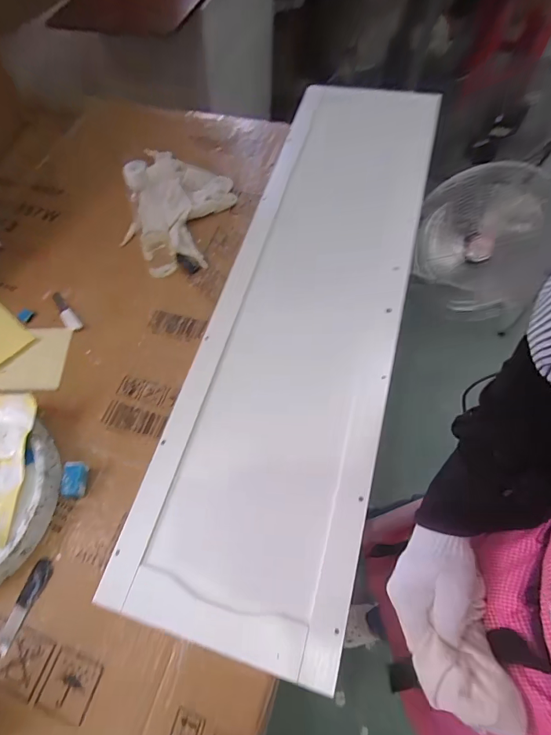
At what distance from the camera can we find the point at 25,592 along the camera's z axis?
395mm

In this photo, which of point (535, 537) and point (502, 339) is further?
point (502, 339)

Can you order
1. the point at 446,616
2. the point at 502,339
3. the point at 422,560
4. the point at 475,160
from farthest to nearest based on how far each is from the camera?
1. the point at 475,160
2. the point at 502,339
3. the point at 422,560
4. the point at 446,616

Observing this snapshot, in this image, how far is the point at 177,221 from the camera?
0.760 meters

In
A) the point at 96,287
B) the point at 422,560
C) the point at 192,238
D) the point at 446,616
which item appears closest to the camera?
the point at 446,616

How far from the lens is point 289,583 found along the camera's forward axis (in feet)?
1.419

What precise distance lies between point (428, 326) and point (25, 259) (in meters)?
1.268

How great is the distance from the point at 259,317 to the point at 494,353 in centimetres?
109.9

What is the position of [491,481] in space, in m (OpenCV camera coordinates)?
(0.200, 0.114, 0.372)

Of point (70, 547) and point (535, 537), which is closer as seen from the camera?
point (535, 537)

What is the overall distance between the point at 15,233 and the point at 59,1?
1.198 metres

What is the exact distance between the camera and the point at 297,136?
895 mm

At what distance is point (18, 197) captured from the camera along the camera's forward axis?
80.1 centimetres

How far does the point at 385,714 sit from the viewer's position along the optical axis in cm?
91.2

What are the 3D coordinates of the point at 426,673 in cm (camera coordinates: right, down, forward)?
(13.3, 27.8, 31.6)

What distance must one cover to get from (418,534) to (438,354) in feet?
3.851

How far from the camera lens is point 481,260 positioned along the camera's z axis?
139.0cm

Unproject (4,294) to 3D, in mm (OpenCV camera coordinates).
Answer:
(-520, -132, 669)

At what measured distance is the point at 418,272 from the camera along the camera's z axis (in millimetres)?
1413

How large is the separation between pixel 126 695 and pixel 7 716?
0.445ft

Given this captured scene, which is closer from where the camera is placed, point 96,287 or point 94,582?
point 94,582

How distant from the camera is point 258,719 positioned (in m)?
0.350

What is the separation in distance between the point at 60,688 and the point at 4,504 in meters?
0.235
